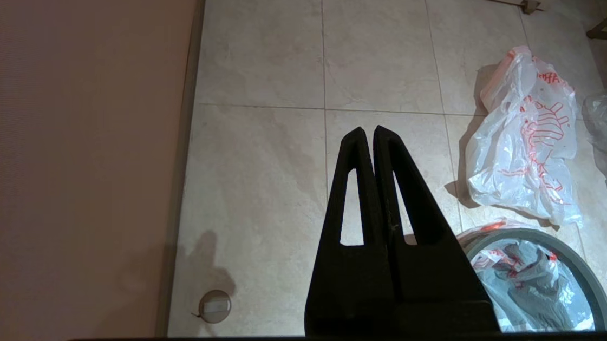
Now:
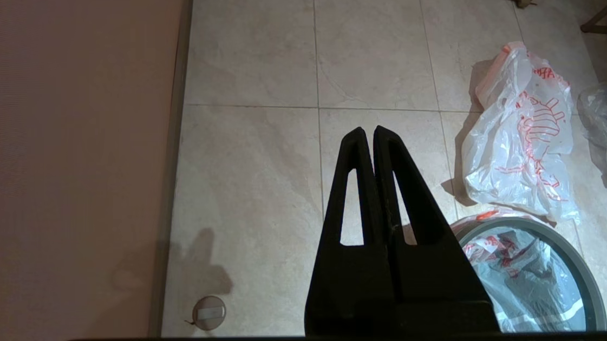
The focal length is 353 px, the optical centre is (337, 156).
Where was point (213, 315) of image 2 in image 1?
[219, 308]
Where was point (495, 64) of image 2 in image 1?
[499, 69]
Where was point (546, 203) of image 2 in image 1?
[548, 206]
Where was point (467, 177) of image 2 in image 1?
[470, 179]
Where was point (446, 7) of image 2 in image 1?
[452, 12]
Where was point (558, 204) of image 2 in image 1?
[561, 207]
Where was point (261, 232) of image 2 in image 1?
[267, 229]
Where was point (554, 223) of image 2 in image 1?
[557, 227]
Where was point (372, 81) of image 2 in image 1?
[378, 84]
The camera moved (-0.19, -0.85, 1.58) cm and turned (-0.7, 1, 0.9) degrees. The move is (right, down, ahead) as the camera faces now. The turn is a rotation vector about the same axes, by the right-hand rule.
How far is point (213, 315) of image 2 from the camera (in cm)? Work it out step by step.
In image 1: (219, 308)
Lens distortion: small
With the camera's turn undone = (219, 308) rotated by (0.7, -1, -0.9) degrees = (215, 306)
Disparity in y = 306 - 315 = -9 px, too small to triangulate
Estimated depth ≈ 66.5 cm
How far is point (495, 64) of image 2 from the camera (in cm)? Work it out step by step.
In image 1: (499, 69)
Lens distortion: small
With the camera's turn undone = (499, 69) rotated by (0.7, -1, -0.9) degrees = (491, 63)
Disparity in x = 491 - 495 = -4 px, too small to triangulate
Estimated depth ≈ 85.2 cm
